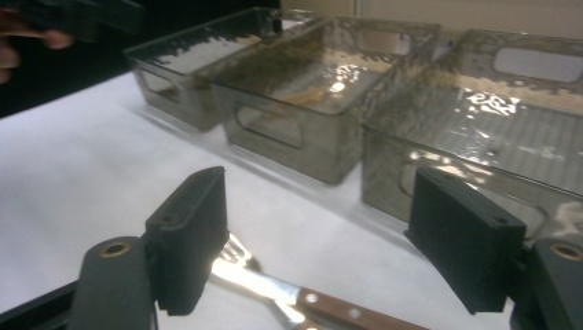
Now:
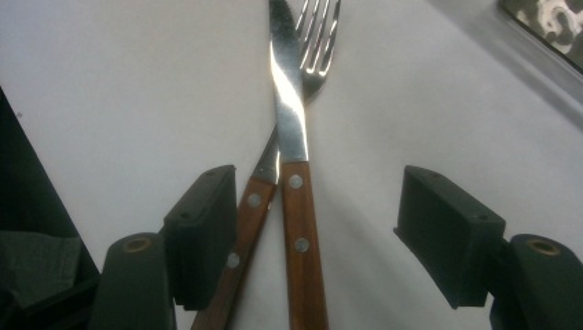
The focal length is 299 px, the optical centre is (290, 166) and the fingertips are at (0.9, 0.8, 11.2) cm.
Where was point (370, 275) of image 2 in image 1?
out of view
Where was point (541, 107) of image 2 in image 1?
[409, 257]
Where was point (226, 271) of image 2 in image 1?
out of view
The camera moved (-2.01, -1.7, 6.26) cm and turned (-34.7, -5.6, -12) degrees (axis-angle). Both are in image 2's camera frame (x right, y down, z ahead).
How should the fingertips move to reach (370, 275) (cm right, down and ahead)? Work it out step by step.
Match in image 1: out of view, so can't triangulate
Depth by eye: about 13.0 cm
Right of the camera = (x - centre x) * depth / focal length = (370 - 290) * 13.0 / 299 = 3.5 cm
Down from the camera = (y - centre y) * depth / focal length = (275 - 166) * 13.0 / 299 = 4.7 cm
Offset = (right, down, depth) - fingertips = (3.5, 4.7, 13.0) - (0.9, 0.8, 11.2) = (2.6, 3.9, 1.8) cm
Between the fingers? no
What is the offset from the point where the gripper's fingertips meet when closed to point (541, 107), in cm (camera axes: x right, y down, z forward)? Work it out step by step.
Match in image 1: (409, 257)
Lens distortion: small
Corrected for the turn = (409, 257) rotated by (34.7, 5.6, 12) degrees = (439, 99)
Shift in x = 439 - 541 = -102 px
Pixels from centre = 439 - 290 = 149 px
Depth = (focal length * move right - pixels from centre * move ahead) / shift = (299 * (-2.01) - 149 * 6.26) / (-102) = (-600.99 - 932.74) / (-102) = -1533.73 / (-102) = 15.0 cm
Right of the camera = (x - centre x) * depth / focal length = (541 - 290) * 15.0 / 299 = 12.6 cm
Down from the camera = (y - centre y) * depth / focal length = (107 - 166) * 15.0 / 299 = -3.0 cm
Offset = (right, down, depth) - fingertips = (12.6, -3.0, 15.0) - (0.9, 0.8, 11.2) = (11.7, -3.8, 3.8) cm
Between the fingers? no
